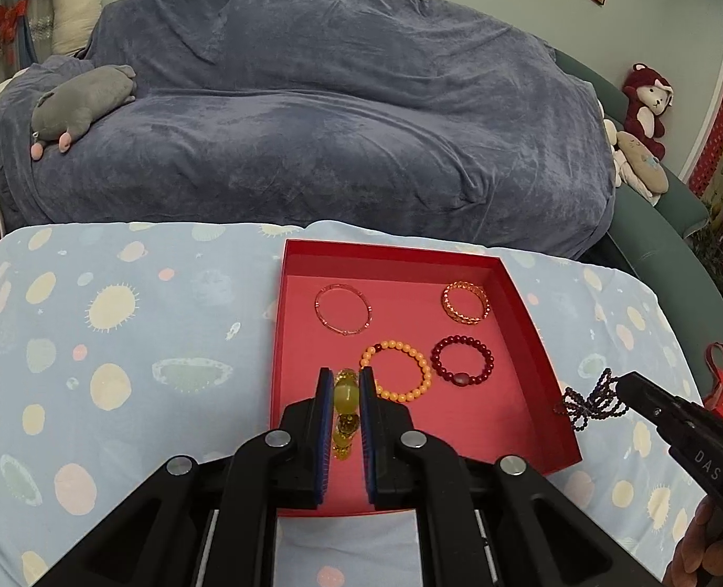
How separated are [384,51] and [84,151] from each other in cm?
100.3

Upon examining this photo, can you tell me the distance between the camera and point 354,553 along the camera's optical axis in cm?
17.5

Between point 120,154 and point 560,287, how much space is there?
0.991 meters

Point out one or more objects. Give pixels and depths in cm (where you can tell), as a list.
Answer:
- gold cuff (465,301): 35.6 cm
- yellow-green bead bracelet (344,392)
- thin pink bangle (343,310)
- red tray (523,313): 30.0 cm
- dark red bead bracelet (462,365)
- orange bead bracelet (395,370)

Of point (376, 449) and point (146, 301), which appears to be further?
point (146, 301)

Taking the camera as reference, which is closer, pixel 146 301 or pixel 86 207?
pixel 146 301

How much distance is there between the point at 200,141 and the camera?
655mm

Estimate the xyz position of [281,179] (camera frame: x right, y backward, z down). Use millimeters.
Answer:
(-188, -719, -271)

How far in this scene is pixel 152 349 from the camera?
247 mm

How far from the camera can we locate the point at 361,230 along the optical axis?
402 millimetres

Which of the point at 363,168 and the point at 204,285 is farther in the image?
the point at 363,168

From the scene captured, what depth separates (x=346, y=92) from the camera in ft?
3.051

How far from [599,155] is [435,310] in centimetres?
121.4

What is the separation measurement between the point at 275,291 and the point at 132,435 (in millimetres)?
196

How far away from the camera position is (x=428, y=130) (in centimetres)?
82.7

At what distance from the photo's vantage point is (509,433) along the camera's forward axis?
25.6 centimetres

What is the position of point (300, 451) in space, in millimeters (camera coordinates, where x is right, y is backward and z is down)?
(-16, -77, 42)

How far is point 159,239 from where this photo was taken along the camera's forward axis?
1.104ft
